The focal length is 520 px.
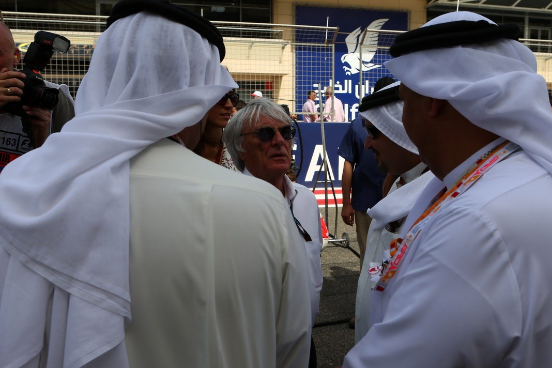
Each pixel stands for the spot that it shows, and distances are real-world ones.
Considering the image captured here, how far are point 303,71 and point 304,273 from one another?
8933 mm

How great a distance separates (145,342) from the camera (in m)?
1.34

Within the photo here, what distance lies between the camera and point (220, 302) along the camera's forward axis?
136 centimetres

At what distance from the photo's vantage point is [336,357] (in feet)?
13.3

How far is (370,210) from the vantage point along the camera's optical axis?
8.18 feet

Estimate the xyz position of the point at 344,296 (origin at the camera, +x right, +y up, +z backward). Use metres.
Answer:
(0.70, -1.14, -5.31)

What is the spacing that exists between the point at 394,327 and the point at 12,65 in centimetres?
265

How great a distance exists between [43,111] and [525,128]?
225 cm

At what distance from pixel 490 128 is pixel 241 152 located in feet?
6.77

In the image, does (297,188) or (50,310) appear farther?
(297,188)

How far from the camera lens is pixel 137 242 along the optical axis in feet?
4.31

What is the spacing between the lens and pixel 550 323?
1.21 meters

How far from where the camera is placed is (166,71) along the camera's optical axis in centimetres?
144

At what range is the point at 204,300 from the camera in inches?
52.4

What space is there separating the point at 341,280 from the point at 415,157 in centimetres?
328

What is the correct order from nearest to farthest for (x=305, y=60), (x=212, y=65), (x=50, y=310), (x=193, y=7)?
(x=50, y=310)
(x=212, y=65)
(x=305, y=60)
(x=193, y=7)

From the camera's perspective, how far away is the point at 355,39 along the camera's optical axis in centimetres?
2053

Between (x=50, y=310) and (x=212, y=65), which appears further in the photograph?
(x=212, y=65)

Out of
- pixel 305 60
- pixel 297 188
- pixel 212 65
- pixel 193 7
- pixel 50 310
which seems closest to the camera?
pixel 50 310

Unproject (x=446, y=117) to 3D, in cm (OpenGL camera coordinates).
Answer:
(51, 20, -152)

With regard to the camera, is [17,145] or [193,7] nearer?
[17,145]

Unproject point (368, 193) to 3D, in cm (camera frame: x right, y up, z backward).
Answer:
(96, -9, -536)

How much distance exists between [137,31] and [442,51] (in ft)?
2.90
